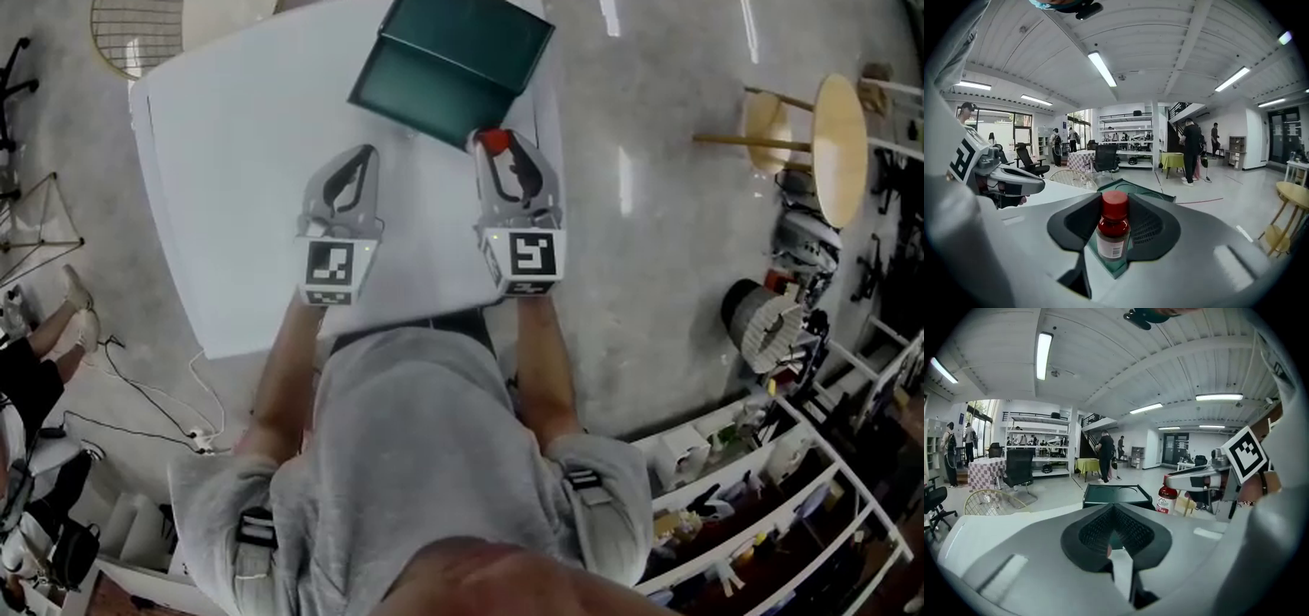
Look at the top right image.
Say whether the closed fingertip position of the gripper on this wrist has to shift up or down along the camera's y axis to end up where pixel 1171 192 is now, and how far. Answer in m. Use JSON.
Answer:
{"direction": "down", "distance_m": 0.853}

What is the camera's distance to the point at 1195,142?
1615 mm

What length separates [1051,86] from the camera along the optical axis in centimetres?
226.4

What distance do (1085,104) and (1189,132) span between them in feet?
13.610

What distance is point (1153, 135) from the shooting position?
3.172 m

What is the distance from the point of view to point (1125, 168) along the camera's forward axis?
11.436 feet

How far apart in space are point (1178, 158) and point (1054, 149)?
15.369 feet

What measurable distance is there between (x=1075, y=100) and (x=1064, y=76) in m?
1.673

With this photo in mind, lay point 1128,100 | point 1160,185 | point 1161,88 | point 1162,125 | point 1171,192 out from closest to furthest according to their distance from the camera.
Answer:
point 1171,192
point 1160,185
point 1161,88
point 1128,100
point 1162,125

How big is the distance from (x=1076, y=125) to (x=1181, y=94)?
18.740 feet

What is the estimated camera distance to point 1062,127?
518.3 cm

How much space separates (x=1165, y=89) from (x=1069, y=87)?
131.23 inches

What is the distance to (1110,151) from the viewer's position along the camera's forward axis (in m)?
1.973

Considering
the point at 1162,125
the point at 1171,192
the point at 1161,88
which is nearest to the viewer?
the point at 1171,192

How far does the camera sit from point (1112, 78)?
182.6 cm

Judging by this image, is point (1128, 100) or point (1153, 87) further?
point (1128, 100)

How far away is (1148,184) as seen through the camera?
6.804 ft

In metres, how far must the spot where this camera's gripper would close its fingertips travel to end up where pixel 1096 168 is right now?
1.922

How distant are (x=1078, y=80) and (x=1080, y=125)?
352.7 centimetres

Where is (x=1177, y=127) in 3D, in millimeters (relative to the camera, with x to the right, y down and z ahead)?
(4847, -1666, 6016)

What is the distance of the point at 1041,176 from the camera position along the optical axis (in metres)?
1.856

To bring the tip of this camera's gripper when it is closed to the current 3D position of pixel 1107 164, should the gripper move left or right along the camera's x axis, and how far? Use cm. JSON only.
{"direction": "left", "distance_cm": 16.3}

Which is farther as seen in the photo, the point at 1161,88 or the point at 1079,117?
the point at 1079,117

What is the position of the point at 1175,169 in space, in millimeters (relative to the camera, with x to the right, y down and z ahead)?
(2187, 717, 2894)

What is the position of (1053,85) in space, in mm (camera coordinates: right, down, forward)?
(-1964, -2055, 2220)

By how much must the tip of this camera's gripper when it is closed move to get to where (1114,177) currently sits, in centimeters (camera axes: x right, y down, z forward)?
(1.2, 77.2, 253.2)

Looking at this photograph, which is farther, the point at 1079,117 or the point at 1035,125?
the point at 1079,117
